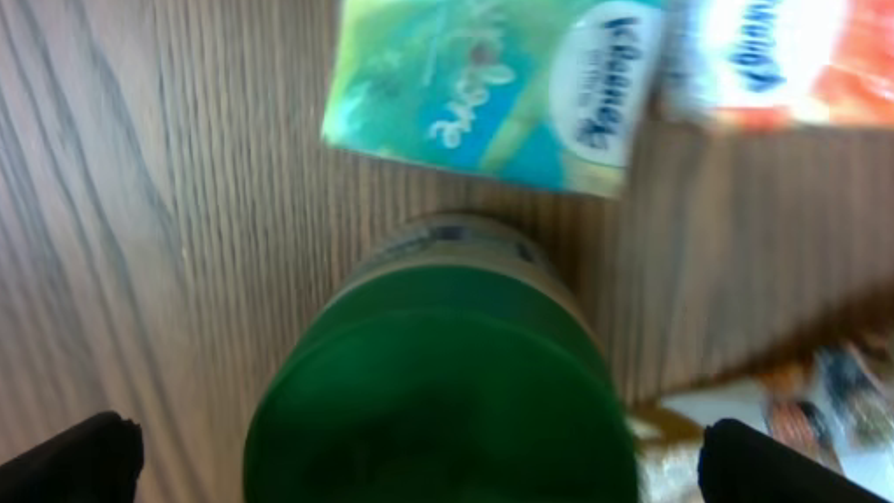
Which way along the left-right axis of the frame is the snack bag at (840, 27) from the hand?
Right.
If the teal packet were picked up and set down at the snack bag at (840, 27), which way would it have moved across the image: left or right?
Right.
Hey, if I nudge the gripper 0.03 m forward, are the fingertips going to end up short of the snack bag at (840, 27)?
Yes.
